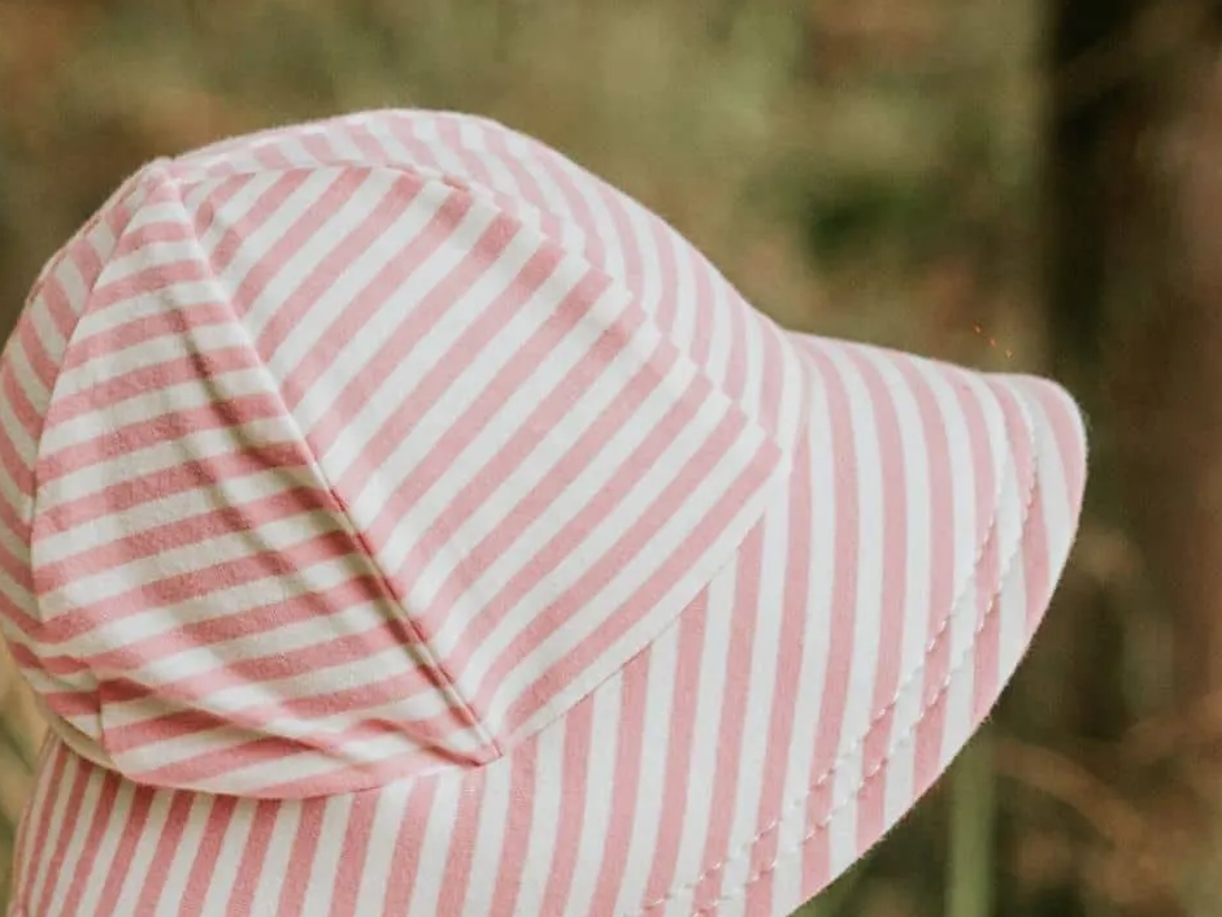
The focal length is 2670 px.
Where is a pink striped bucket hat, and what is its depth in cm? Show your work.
Position in the image: (466, 594)
Endpoints: (14, 648), (1074, 516)
Span in pixels = √((1074 - 14)² + (648 - 516)²) = 1068 px
Real span ≈ 21.7 cm
Depth = focal length · real span / span in pixels = 2670 · 21.7 / 1068 = 54.2 cm
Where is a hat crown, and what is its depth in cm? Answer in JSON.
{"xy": [364, 455], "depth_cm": 53.1}
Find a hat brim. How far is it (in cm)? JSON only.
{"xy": [611, 779], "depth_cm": 54.7}
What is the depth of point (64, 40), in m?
0.820
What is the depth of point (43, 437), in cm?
53.8
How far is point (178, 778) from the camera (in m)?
0.537
